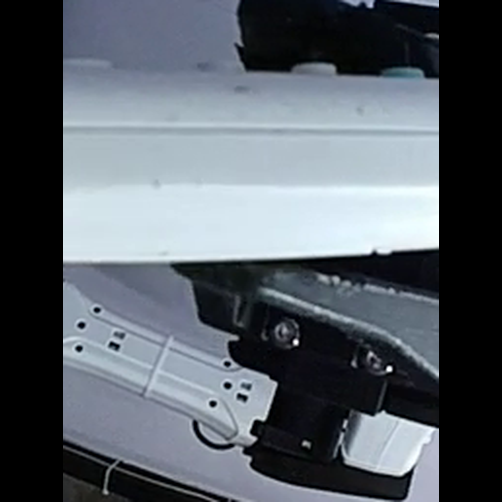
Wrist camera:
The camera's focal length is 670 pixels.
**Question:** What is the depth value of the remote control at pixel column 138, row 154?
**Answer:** About 0.062 meters.

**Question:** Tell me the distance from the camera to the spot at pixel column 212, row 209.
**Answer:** About 0.066 meters.

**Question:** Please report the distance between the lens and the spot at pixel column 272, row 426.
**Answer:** About 0.502 meters.

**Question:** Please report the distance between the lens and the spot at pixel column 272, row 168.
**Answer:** About 0.065 meters.

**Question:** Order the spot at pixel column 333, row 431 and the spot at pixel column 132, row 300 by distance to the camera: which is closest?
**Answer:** The spot at pixel column 333, row 431.

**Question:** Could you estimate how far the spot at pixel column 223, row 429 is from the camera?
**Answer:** About 0.498 meters.

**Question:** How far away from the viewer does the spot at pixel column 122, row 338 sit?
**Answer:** About 0.500 meters.

